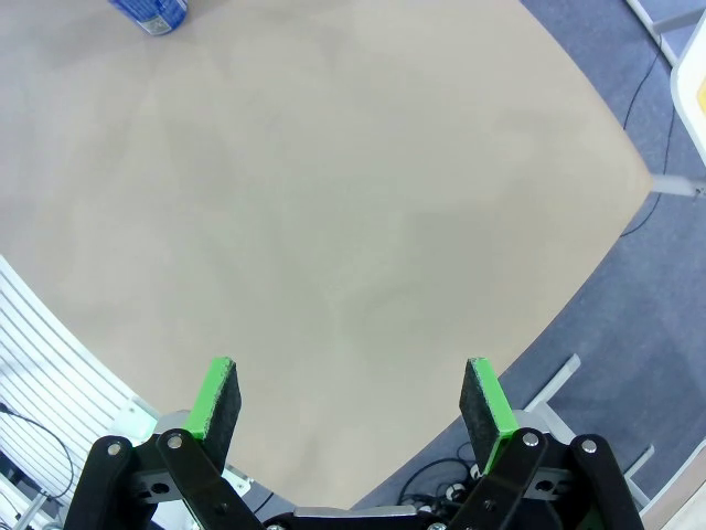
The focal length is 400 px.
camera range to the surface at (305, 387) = 408mm
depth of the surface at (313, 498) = 445mm
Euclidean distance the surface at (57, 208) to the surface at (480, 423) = 439mm
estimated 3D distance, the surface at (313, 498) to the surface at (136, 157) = 438mm
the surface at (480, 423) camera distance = 112mm
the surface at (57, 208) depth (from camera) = 344mm
